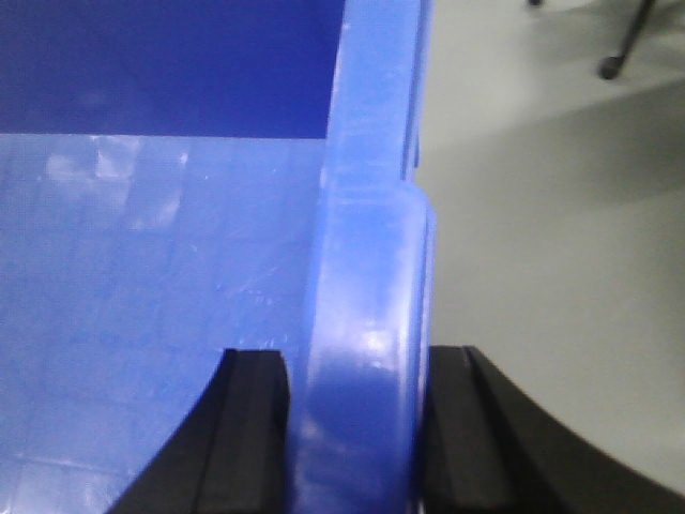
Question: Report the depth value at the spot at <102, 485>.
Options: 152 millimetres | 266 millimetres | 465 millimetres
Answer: 266 millimetres

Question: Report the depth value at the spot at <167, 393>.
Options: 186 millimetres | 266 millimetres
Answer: 266 millimetres

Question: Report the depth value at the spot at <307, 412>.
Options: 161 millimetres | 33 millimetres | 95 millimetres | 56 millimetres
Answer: 95 millimetres

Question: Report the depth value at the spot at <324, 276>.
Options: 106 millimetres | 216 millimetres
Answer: 106 millimetres

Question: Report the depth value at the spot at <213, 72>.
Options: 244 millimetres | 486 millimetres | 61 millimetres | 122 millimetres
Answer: 244 millimetres

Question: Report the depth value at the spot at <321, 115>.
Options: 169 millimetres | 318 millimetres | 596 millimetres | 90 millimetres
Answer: 318 millimetres

